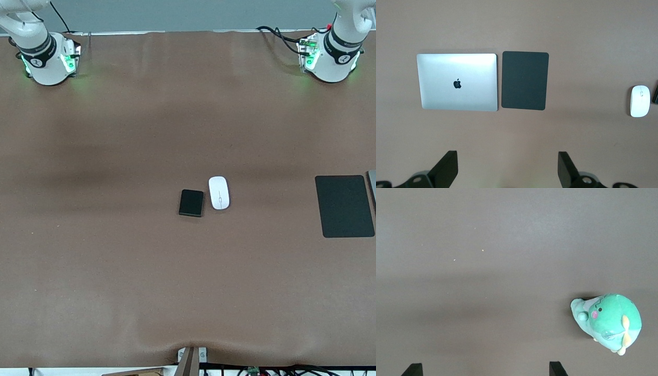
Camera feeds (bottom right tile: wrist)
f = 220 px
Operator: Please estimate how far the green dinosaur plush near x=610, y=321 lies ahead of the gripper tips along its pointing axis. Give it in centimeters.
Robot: Approx. 27.4 centimeters
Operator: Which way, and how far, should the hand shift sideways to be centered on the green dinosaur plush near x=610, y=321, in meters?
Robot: Right by 0.241 meters
